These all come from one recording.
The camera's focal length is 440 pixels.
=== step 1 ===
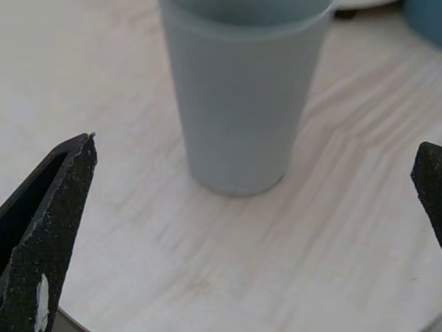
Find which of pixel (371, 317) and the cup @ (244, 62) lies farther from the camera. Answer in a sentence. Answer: Depth comparison of pixel (371, 317) and the cup @ (244, 62): the farther is pixel (371, 317).
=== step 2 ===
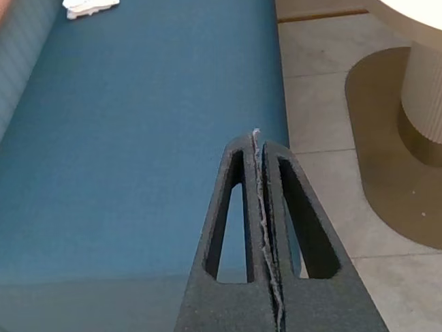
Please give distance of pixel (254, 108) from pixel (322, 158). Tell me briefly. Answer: Straight-line distance, pixel (254, 108) to pixel (322, 158): 674mm.
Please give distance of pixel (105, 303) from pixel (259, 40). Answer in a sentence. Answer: The actual distance between pixel (105, 303) and pixel (259, 40) is close to 558mm.
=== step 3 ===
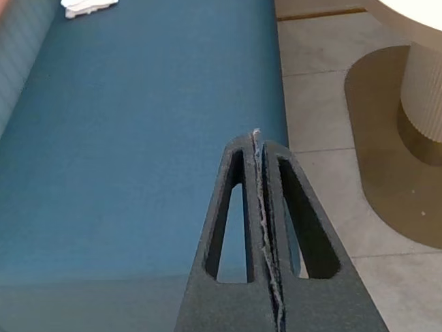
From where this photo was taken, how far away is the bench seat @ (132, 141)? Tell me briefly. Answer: The depth of the bench seat @ (132, 141) is 753mm.
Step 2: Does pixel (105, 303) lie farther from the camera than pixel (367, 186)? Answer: no
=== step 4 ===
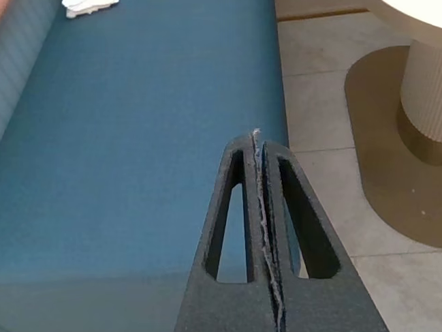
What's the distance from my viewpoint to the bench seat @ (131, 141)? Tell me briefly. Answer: The bench seat @ (131, 141) is at a depth of 753mm.
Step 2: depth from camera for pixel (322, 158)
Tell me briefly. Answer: The depth of pixel (322, 158) is 1370mm.
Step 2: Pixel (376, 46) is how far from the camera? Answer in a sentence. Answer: The distance from the camera to pixel (376, 46) comes out to 1635mm.
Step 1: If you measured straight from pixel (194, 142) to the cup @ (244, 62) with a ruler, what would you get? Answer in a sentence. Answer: In the real scene, pixel (194, 142) and the cup @ (244, 62) are separated by 71mm, point to point.
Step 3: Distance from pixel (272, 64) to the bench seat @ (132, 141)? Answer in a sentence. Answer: The vector from the bench seat @ (132, 141) to pixel (272, 64) has a length of 299mm.
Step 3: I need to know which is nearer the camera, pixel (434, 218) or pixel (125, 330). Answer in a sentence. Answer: Comparing pixel (434, 218) and pixel (125, 330), the smaller distance from the camera belongs to pixel (125, 330).
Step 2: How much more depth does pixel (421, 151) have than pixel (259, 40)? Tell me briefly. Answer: Measured from the camera, pixel (421, 151) sits behind pixel (259, 40) by 403mm.
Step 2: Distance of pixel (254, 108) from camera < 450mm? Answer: no
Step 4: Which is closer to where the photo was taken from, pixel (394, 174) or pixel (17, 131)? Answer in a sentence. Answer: Comparing pixel (394, 174) with pixel (17, 131), the nearer to the camera is pixel (17, 131).
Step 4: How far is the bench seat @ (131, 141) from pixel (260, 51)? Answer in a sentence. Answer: The real-world distance between the bench seat @ (131, 141) and pixel (260, 51) is approximately 301mm.
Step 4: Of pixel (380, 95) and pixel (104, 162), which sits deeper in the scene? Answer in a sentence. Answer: Of pixel (380, 95) and pixel (104, 162), the more distant from the viewpoint is pixel (380, 95).
